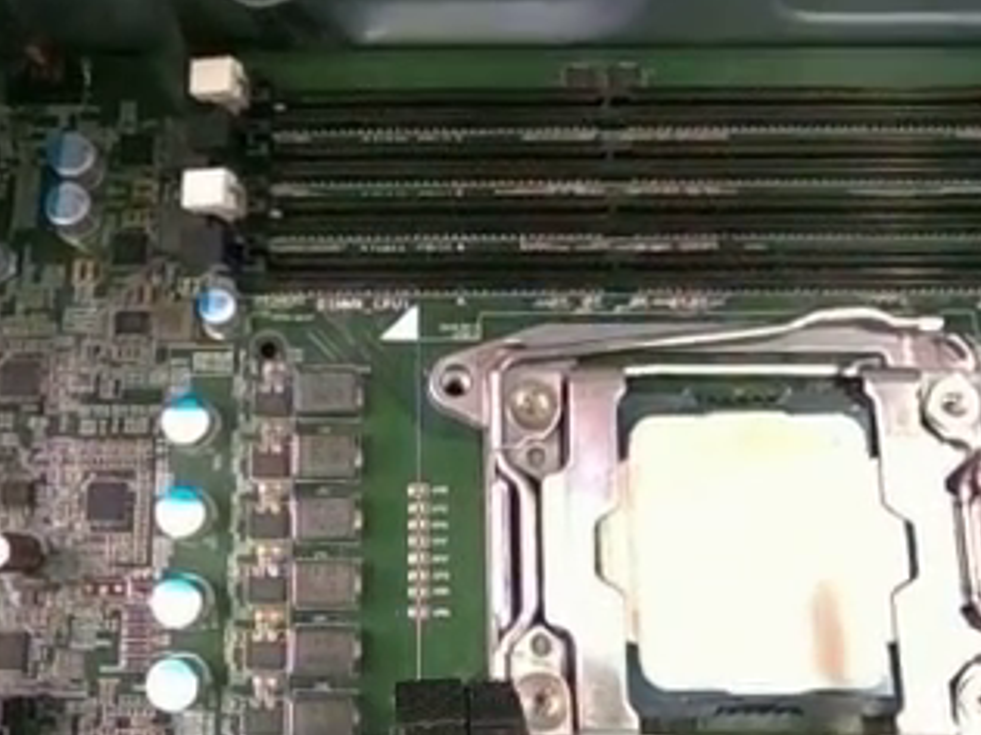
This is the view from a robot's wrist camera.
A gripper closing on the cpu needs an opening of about 5 cm.
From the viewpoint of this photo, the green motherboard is 22 cm away.
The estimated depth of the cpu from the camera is 19 cm.
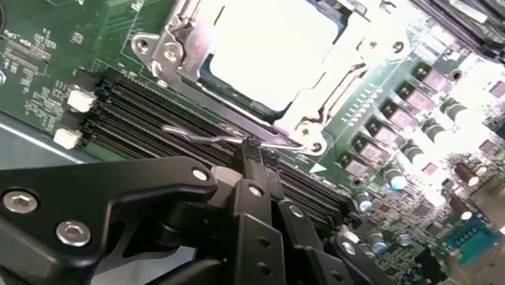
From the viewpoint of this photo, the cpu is 15 cm away.
